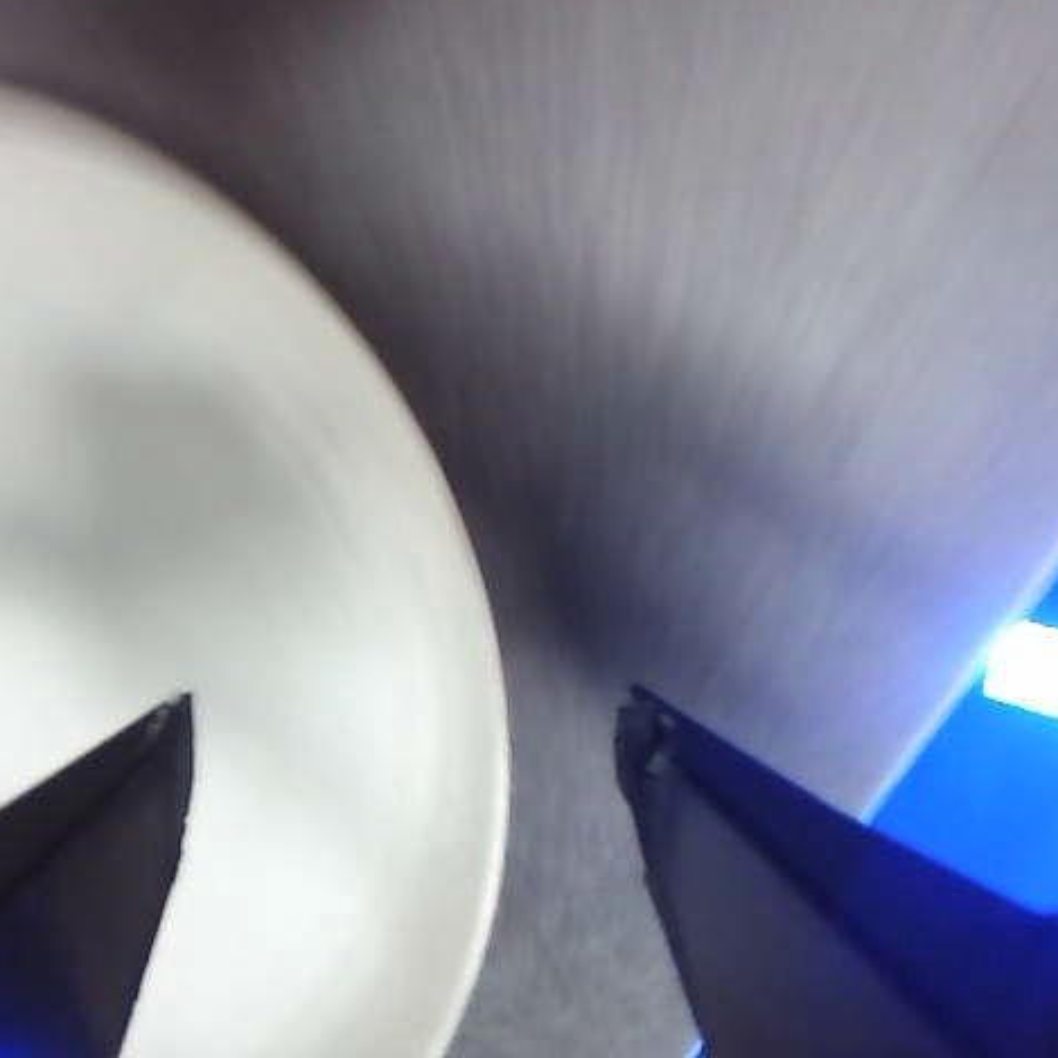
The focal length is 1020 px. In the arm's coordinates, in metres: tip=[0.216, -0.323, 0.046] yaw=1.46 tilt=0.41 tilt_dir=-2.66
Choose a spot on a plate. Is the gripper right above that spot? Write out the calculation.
Plate: pixel (12, 492)
Spot straight below the gripper: (450, 688)
Offset right in the image ≈ -0.071 m
Offset up in the image ≈ 0.031 m
Image right, in the arm's axes = (cos(yaw), sin(yaw)) = (cos(1.46), sin(1.46)) = (0.111, 0.994)
Image up, in the arm's axes = (-sin(yaw), cos(yaw)) = (-0.994, 0.111)
Move = offset right * image right + offset up * image up = -0.071 * (0.111, 0.994) + 0.031 * (-0.994, 0.111) = (-0.039, -0.067) m
New position = tip + move = (0.216, -0.323) + (-0.039, -0.067) = (0.177, -0.390) m
Distance to move = sqrt((-0.039)^2 + (-0.067)^2) = 0.078 m
Lined up (within 0.02 m)? 0.078 >= 0.02, so no
